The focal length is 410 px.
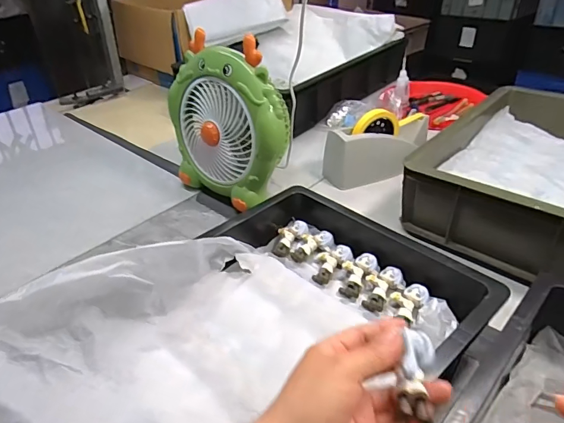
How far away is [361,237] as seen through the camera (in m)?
0.57

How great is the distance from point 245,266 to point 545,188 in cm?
45.1

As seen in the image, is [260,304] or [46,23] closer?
[260,304]

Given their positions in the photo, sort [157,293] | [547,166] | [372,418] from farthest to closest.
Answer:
[547,166]
[157,293]
[372,418]

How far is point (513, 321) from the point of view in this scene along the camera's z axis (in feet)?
1.34

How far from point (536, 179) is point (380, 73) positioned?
0.53 meters

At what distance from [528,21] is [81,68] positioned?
1.91 metres

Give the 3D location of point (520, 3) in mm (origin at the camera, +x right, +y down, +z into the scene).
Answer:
(959, -842, 1763)

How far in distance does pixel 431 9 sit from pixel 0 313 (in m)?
2.19

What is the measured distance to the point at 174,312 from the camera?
0.46 metres

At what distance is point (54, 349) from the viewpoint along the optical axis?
37.0 cm

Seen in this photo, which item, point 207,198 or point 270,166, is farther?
point 207,198

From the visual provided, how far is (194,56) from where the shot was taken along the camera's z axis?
637 mm

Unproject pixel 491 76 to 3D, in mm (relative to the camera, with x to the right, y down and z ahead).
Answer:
(929, -605, 1934)

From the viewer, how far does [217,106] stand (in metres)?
0.63

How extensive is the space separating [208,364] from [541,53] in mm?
1914

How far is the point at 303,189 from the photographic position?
58.8 centimetres

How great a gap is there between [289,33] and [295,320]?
95.7cm

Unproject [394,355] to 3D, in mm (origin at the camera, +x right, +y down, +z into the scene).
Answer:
(72, 93, 274)

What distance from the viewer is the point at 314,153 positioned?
86.0 centimetres

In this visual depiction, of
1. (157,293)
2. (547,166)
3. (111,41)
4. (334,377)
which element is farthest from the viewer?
(111,41)

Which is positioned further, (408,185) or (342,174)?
(342,174)

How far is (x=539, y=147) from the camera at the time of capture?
0.73 m
